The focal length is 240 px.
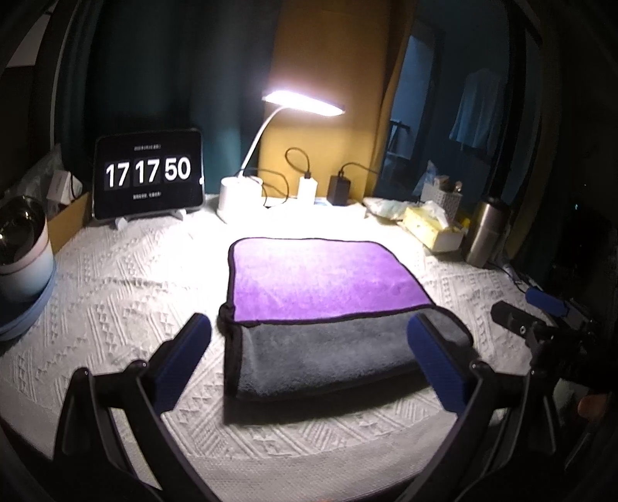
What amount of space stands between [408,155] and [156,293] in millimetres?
2510

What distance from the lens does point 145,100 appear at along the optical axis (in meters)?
0.354

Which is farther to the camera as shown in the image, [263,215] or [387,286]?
[263,215]

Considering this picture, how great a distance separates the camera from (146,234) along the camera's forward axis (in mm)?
352

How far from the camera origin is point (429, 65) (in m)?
1.628

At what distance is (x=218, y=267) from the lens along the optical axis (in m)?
0.330

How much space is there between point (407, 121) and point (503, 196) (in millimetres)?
1594

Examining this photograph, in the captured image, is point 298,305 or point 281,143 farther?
point 281,143

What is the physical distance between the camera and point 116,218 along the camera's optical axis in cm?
35.6

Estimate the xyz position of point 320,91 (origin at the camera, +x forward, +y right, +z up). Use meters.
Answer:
(0.434, 0.029, 0.344)

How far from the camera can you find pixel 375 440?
0.154 m

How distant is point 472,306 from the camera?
1.107 feet

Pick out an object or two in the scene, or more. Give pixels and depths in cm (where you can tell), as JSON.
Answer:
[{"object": "bowl-topped pot", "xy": [19, 247]}, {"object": "white patterned tablecloth", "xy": [116, 294], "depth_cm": 23.2}, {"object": "towel", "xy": [325, 286], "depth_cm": 33.2}]

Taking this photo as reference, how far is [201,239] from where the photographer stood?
1.254 feet

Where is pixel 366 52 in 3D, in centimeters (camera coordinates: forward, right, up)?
(37.4, 12.9, 43.0)

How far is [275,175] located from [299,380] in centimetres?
47.8

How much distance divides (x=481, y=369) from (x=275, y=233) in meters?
0.410

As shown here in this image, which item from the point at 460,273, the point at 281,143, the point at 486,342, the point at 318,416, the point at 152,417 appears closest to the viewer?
the point at 152,417
